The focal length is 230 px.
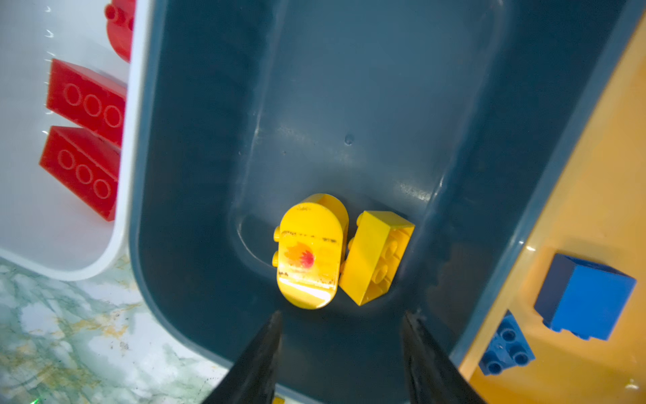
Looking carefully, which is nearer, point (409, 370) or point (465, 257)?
point (409, 370)

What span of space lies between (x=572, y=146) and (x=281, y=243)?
13.5 cm

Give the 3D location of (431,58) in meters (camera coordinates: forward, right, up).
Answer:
(0.134, 0.054, 0.077)

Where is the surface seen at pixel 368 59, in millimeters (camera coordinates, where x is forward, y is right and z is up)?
(139, 18, 80)

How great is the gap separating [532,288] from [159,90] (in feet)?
0.764

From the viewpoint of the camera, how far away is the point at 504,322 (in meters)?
0.136

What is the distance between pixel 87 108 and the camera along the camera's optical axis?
0.493 ft

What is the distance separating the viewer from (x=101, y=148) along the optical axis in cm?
16.7

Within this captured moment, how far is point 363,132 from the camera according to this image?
0.147m

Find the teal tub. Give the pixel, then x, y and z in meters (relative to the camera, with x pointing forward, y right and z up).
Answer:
(349, 88), at (0.144, 0.006, 0.065)

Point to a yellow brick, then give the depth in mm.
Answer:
(378, 255), 124 mm

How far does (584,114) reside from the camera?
7.5cm

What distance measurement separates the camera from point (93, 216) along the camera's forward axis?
17.2cm

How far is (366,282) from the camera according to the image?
0.128 m

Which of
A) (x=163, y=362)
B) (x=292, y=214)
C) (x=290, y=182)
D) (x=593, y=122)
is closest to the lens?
(x=593, y=122)

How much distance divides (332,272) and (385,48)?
130 mm

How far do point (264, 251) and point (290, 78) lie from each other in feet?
0.384

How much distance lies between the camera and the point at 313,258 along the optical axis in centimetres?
13.3

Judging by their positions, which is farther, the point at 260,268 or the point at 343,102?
the point at 260,268
